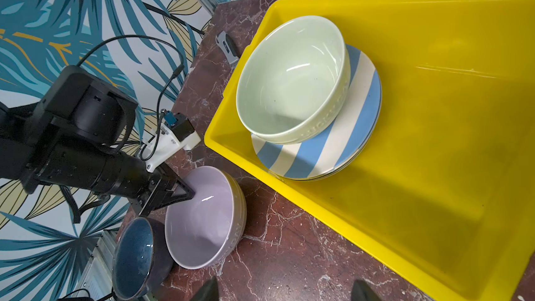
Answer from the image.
- The gripper stays where it is. In which sideways direction in the picture should the yellow plastic bin @ <443, 148> be moved to line up with it?
- Left
- The gripper should line up with the pale green bowl @ <290, 79>; which way should it move sideways?
- Right
- Which direction, right or left, gets the blue-and-cream striped plate @ <312, 154> over to the lilac bowl @ <199, 219>?
- Left
- Based on this camera view, which vertical direction (up or down) moves the gripper away from the pale green bowl @ <290, 79>?
- Down
- Within the camera frame, is the lilac bowl @ <199, 219> situated up or down from the yellow plastic bin @ <443, 148>?
- Down
- Is a 10 centimeters forward movement of the gripper going to overshoot the lilac bowl @ <199, 219> with the fingertips?
- Nope
